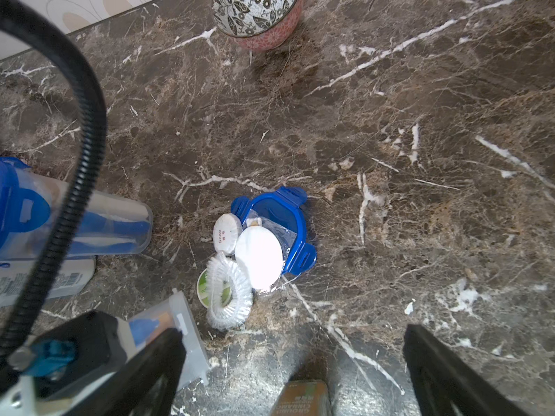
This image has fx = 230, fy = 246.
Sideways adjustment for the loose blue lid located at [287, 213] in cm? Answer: left: 0.8 cm
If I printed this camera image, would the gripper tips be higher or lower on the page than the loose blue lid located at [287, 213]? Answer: lower
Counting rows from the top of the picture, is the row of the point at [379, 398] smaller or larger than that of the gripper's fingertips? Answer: larger
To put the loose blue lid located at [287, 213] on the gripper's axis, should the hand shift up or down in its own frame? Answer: down
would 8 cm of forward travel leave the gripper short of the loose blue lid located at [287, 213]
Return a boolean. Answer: true
